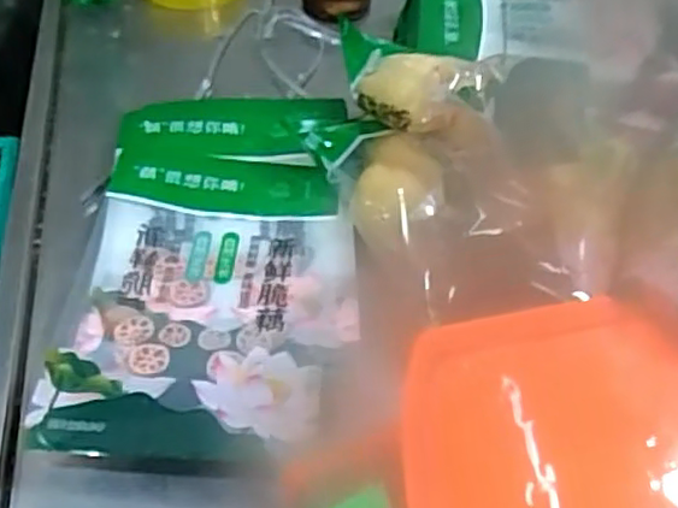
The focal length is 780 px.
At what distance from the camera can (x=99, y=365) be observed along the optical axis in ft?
1.826

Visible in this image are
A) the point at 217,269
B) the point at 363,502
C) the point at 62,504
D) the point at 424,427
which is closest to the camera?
the point at 424,427

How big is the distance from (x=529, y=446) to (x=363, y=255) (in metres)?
0.249

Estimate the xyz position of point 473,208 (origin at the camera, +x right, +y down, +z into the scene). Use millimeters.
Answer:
(107, -36, 619)

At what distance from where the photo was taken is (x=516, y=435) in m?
0.436

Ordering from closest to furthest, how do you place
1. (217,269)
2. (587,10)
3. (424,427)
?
(424,427), (217,269), (587,10)

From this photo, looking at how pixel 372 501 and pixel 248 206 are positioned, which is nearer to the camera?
pixel 372 501

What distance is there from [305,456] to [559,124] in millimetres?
330

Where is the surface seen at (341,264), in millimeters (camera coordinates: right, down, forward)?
(2, 8, 637)

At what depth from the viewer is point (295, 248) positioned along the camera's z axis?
65.1 cm

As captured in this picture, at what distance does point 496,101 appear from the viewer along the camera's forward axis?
2.020 feet

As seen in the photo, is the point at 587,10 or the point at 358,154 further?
the point at 587,10

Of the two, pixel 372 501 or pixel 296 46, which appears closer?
pixel 372 501

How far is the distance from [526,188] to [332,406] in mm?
233

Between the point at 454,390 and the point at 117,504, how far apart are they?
0.820ft

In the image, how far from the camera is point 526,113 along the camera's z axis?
622mm

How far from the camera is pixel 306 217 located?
2.217ft

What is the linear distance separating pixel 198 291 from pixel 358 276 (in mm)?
126

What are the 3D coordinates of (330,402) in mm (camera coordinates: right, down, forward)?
(-6, 104, 547)

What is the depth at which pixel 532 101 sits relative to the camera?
0.619 meters

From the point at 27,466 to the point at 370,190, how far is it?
0.332 metres

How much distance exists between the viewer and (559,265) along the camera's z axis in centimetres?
57.9

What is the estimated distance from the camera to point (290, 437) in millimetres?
528
